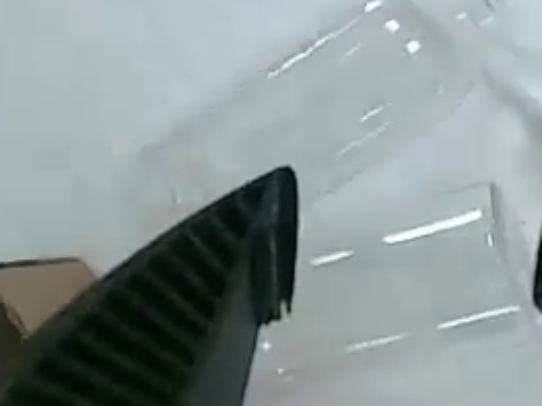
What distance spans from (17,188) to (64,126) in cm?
2.7

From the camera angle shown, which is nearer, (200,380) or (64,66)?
(200,380)

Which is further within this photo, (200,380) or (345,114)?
(345,114)

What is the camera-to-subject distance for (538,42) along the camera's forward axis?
249mm

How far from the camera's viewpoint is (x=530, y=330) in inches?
9.96

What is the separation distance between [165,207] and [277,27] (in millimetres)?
66

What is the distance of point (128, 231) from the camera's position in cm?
30.2

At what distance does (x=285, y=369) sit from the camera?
11.08 inches

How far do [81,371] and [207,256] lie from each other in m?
0.026

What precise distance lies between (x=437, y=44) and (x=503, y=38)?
0.061 ft

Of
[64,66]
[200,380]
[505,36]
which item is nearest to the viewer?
[200,380]

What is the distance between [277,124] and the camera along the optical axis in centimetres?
28.0

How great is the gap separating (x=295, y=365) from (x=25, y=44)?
140 millimetres

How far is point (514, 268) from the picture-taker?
25.4 centimetres

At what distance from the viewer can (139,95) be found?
29.9 cm

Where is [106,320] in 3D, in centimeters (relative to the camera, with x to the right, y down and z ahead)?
(-1.8, 1.3, 10.7)

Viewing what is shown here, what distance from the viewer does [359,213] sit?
271mm

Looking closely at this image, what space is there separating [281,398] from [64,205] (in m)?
0.094

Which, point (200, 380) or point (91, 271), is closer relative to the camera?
point (200, 380)

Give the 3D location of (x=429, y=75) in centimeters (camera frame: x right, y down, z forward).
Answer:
(4.5, -3.6, 26.1)

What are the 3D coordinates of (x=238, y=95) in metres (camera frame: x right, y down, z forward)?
(-0.010, -0.033, 0.285)

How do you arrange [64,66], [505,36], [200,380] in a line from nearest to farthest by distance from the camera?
[200,380] < [505,36] < [64,66]

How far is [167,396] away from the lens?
0.099 meters
